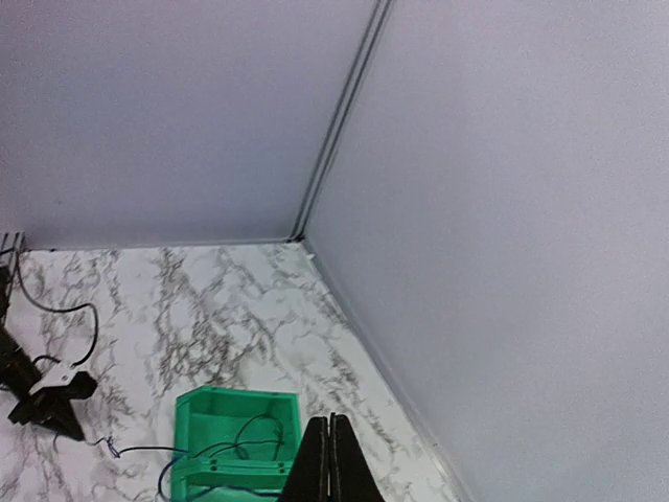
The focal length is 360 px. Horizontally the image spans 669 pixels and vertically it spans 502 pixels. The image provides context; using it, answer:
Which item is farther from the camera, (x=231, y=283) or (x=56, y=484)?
(x=231, y=283)

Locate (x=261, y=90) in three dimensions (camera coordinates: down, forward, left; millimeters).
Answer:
(-334, 707, 136)

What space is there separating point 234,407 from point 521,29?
72.7cm

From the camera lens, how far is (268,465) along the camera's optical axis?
0.40m

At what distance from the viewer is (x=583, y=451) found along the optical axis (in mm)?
356

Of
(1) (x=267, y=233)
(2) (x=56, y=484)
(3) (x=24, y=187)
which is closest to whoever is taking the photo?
(2) (x=56, y=484)

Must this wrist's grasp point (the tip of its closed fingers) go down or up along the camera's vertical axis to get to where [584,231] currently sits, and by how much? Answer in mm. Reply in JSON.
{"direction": "up", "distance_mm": 73}

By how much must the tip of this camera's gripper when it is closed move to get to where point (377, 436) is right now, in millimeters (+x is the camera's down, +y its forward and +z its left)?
(280, 481, -91)

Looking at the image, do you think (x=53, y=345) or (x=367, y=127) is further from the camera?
(x=367, y=127)

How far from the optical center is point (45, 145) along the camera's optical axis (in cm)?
55.3

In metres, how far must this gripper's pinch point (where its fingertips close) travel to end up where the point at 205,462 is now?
0.39

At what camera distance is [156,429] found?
456mm

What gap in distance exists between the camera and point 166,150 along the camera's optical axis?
0.70m

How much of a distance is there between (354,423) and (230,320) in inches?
12.00

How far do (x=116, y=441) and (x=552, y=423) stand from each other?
2.076 ft

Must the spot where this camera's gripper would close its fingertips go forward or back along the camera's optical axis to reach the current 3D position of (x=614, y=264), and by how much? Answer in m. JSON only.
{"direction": "forward", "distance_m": 0.255}

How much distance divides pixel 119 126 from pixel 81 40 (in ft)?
0.64

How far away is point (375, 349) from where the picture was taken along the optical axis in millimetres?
739

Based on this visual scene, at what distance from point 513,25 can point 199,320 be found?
0.75 meters

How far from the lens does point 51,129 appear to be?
1.774 feet

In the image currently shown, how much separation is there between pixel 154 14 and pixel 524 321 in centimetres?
79.8

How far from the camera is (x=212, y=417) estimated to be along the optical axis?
504 millimetres

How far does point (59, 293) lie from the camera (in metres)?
0.56

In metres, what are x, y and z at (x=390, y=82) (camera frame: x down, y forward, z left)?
(-0.346, 0.691, -0.135)

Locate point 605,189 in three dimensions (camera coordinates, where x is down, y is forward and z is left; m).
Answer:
(-0.073, 0.355, -0.352)

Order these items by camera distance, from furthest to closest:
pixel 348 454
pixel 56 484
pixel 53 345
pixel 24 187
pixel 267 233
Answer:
pixel 267 233
pixel 24 187
pixel 53 345
pixel 56 484
pixel 348 454

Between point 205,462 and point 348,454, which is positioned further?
point 205,462
